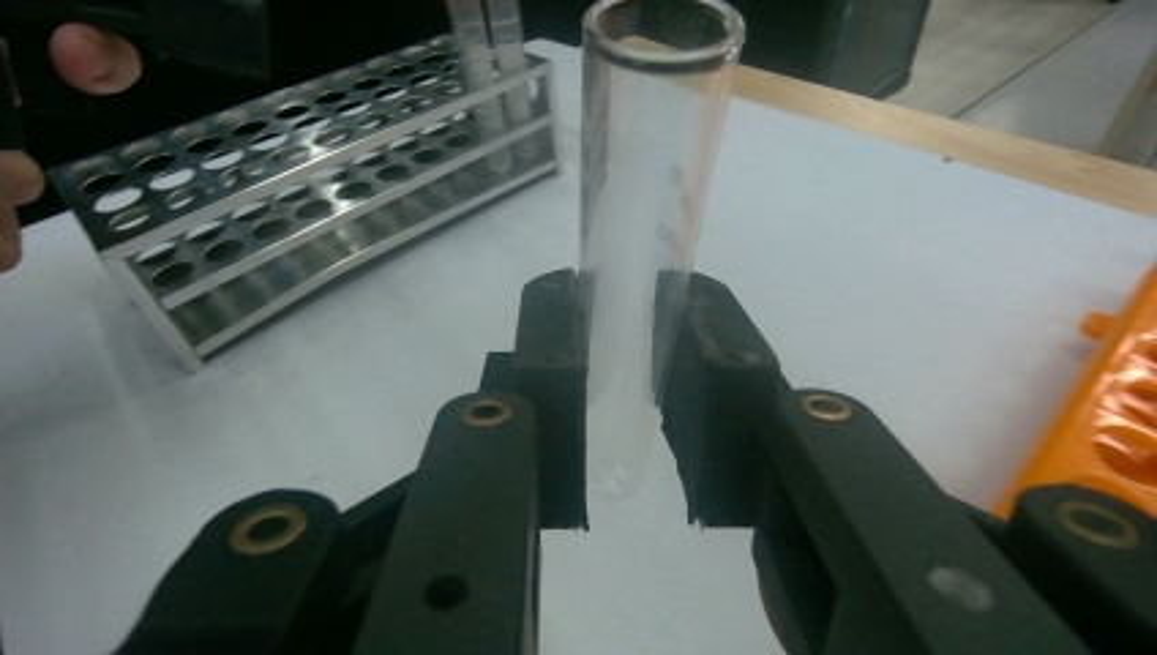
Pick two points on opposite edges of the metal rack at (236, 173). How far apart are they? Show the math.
Actual size: about 19.2 cm
Edges: (115, 275), (460, 83)
Apparent size = sqrt((460 - 115)^2 + (275 - 83)^2) = 395 px
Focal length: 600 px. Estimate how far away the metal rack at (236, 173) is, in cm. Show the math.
Depth = focal length * actual size / apparent size = 600 * 19.2 / 395 = 29.2 cm
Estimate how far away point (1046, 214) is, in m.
0.317
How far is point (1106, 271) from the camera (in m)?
0.281
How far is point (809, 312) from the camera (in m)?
0.280
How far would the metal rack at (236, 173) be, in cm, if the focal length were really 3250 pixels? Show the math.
Depth = focal length * actual size / apparent size = 3250 * 19.2 / 395 = 158.0 cm
